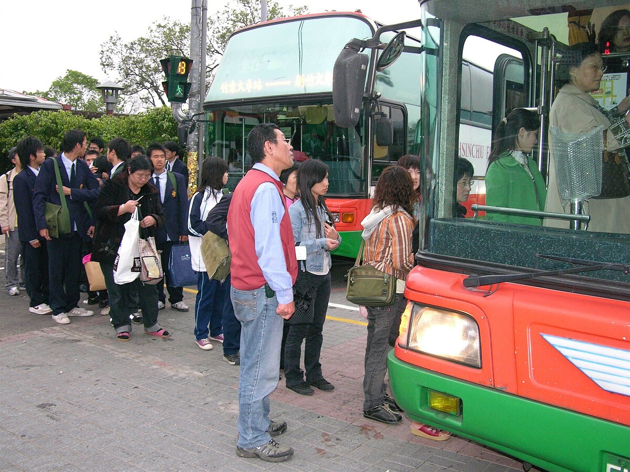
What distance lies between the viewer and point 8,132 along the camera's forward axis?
18.0m

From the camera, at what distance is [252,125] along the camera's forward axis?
364 inches

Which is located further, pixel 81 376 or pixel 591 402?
pixel 81 376

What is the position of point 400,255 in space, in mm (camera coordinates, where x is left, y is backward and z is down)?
(-578, -4008, 129)

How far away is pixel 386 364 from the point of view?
4211 mm

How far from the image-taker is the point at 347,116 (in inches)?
149

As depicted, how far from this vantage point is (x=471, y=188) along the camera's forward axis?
3232 millimetres

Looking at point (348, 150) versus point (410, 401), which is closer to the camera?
point (410, 401)

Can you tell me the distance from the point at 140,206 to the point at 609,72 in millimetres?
4521

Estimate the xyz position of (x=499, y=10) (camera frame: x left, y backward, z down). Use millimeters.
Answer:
(-962, -3100, -1175)

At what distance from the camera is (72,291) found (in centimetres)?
686

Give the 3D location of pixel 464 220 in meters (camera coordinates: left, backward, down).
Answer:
(-0.78, -3.12, -0.08)

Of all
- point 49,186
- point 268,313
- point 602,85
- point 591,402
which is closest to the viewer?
point 591,402

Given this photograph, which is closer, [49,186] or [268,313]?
[268,313]

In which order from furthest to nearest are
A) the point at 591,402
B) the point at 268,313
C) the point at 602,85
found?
the point at 268,313 → the point at 602,85 → the point at 591,402

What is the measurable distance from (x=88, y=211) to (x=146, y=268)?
162 centimetres

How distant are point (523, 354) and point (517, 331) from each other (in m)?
0.10

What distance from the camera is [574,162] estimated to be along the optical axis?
297cm

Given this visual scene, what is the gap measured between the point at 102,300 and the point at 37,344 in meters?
1.39

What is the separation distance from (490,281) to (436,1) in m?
1.51

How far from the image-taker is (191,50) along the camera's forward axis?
42.5 ft

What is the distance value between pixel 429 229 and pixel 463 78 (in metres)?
0.84

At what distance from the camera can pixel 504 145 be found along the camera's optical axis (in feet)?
10.5
